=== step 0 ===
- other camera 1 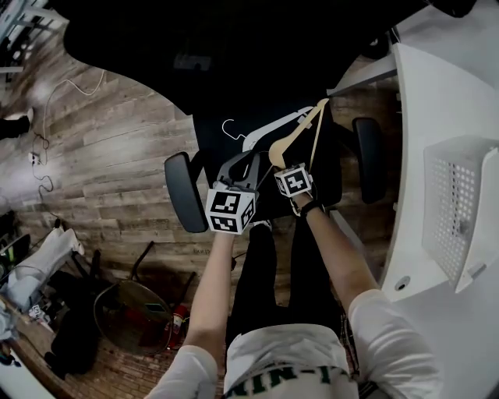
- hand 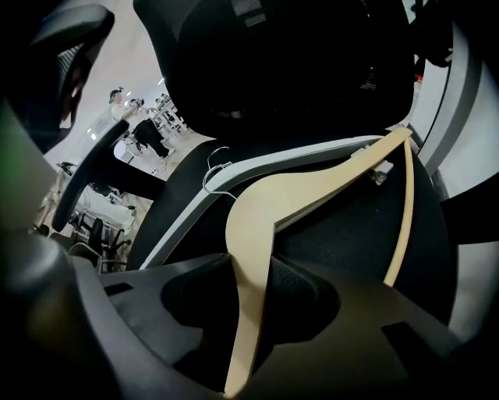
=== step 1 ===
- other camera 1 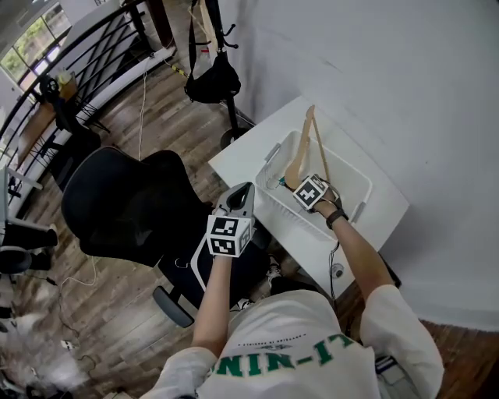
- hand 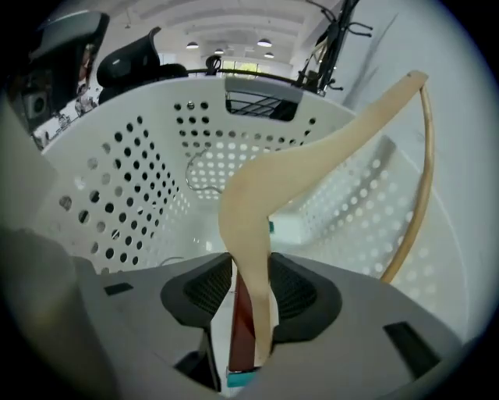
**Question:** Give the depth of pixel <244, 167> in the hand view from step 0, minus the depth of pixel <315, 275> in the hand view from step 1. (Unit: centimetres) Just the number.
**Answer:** 8.9

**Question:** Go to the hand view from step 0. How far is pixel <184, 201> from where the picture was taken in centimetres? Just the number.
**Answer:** 18.7

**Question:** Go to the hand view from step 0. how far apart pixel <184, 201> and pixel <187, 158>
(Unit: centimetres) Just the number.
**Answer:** 14.3

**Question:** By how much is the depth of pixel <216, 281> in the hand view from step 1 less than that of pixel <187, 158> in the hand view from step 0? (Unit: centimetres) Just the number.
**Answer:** 19.3

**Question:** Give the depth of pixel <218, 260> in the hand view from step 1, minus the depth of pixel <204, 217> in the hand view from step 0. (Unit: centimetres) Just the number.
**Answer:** -5.9

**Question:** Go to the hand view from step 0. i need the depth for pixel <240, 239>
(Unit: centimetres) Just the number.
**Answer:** 10.1

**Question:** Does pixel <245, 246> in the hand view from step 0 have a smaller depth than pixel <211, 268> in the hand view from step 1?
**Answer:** no

